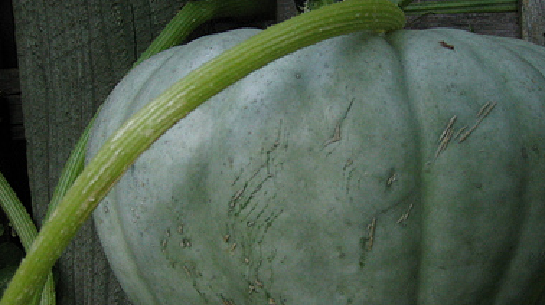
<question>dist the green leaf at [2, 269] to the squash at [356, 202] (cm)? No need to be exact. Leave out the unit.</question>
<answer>35</answer>
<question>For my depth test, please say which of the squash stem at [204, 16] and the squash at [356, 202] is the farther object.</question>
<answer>squash stem</answer>
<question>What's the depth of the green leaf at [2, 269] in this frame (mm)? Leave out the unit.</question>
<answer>797</answer>
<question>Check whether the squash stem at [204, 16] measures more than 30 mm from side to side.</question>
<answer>nope</answer>
